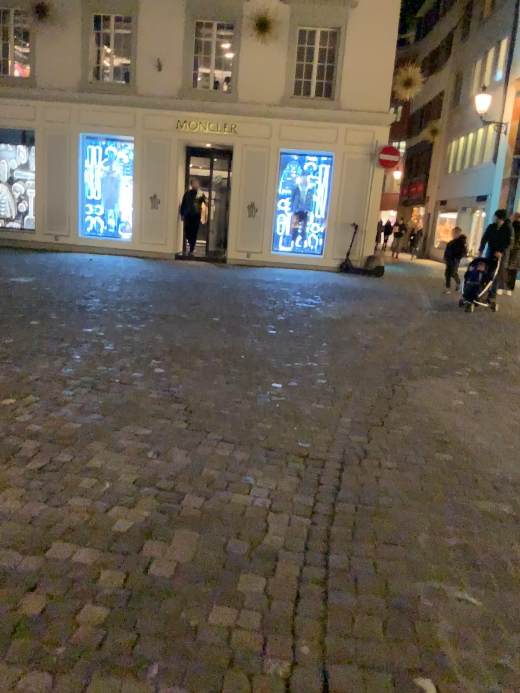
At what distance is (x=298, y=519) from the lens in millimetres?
2508

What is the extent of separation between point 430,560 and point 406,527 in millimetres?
244

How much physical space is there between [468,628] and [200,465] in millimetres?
1490

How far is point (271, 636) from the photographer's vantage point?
1.83 m

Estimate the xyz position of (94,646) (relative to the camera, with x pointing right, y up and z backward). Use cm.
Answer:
(-49, -92, -171)

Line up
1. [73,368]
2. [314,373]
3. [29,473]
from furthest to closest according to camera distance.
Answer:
[314,373], [73,368], [29,473]

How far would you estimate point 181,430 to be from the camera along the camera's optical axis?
339 cm

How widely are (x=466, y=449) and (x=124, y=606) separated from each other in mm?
2305

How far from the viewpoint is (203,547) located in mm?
2254

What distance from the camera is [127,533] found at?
7.51ft

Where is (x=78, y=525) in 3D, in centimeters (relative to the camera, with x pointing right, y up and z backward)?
(-73, -75, -231)

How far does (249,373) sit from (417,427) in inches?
57.3

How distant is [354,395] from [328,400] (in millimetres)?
285

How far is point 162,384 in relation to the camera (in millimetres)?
4156

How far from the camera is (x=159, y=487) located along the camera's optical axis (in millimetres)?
2688

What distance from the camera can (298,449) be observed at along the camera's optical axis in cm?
327

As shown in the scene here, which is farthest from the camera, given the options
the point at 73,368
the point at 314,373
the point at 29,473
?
the point at 314,373

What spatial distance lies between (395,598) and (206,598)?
67 cm

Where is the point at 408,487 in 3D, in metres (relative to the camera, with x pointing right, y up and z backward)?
(0.76, -0.75, -2.89)

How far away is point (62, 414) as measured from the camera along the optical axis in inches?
135

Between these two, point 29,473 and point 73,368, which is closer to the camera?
point 29,473

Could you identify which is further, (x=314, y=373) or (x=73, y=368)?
(x=314, y=373)
